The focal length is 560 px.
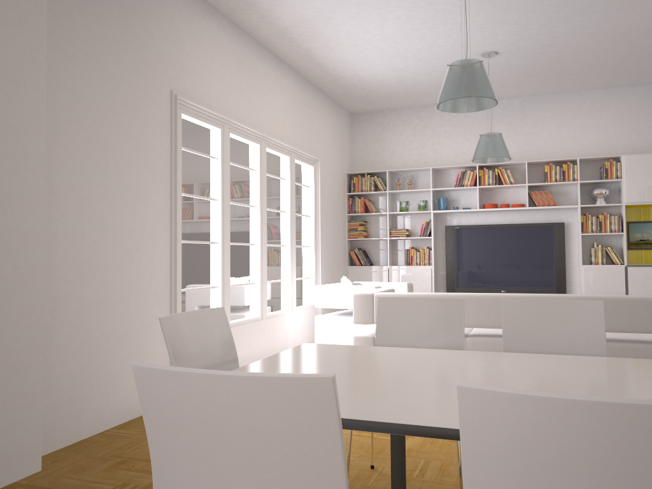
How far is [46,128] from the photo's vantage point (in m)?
3.41

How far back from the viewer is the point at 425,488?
2800 mm

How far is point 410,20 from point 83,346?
166 inches

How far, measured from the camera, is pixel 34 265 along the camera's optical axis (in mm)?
3086

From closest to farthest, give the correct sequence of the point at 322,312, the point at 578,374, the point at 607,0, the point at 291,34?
the point at 578,374, the point at 607,0, the point at 291,34, the point at 322,312

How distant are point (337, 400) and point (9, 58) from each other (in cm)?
281

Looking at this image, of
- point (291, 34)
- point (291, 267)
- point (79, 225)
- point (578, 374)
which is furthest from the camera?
point (291, 267)

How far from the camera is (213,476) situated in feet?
3.95

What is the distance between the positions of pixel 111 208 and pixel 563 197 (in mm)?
6372

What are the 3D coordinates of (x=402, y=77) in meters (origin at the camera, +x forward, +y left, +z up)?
(7.42, -1.00, 2.03)

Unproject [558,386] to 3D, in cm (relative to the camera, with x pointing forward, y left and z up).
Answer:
(185, -76, -50)

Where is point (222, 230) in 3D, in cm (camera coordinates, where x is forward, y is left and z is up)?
(532, 97, 2)

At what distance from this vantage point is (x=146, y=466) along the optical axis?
314cm

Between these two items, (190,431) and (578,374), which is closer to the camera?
(190,431)

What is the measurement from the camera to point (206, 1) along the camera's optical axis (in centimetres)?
514

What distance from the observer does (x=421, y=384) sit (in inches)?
74.5

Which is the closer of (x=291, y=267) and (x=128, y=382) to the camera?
(x=128, y=382)

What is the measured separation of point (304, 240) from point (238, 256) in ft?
5.79

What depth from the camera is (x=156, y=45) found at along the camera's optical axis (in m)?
4.43

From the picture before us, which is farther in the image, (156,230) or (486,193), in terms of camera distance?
(486,193)

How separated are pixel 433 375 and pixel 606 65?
6.40 metres

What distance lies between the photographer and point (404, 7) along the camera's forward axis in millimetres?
5330

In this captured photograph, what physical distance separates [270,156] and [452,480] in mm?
4333
